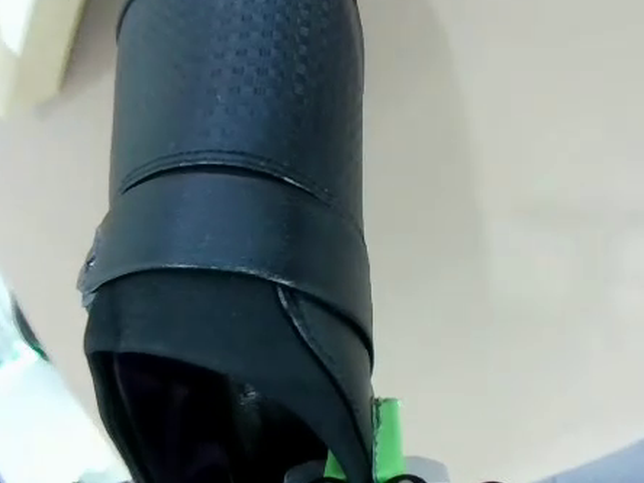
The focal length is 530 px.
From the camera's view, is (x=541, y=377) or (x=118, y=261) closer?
(x=118, y=261)

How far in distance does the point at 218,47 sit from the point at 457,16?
0.649ft

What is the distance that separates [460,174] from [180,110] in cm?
20.8

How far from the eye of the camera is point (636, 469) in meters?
1.16

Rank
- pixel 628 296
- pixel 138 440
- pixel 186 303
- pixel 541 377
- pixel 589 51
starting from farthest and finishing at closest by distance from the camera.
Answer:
pixel 541 377, pixel 628 296, pixel 589 51, pixel 138 440, pixel 186 303

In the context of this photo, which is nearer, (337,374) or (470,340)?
(337,374)

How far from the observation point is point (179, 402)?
0.12 meters

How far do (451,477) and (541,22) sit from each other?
11.67 inches

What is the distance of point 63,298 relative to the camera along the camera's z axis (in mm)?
394

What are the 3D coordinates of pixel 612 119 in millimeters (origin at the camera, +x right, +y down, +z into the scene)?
(159, -69, 253)

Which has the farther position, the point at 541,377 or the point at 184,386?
the point at 541,377

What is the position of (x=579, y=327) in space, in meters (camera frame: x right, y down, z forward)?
(0.154, 0.050, 0.285)

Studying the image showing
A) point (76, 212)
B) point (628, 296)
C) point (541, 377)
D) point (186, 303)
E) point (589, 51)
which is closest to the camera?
point (186, 303)

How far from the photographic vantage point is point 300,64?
0.12 meters

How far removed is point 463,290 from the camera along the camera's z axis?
30.0 cm

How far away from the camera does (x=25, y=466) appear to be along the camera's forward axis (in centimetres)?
45.4

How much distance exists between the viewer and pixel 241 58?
111 mm

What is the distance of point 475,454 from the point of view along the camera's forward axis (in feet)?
1.06

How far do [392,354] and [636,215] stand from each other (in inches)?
6.74

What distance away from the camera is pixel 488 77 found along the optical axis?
0.27 meters

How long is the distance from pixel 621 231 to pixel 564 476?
1264 mm

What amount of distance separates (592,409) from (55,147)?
42.1 cm

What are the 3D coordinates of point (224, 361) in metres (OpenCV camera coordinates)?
(-0.017, 0.021, 0.090)
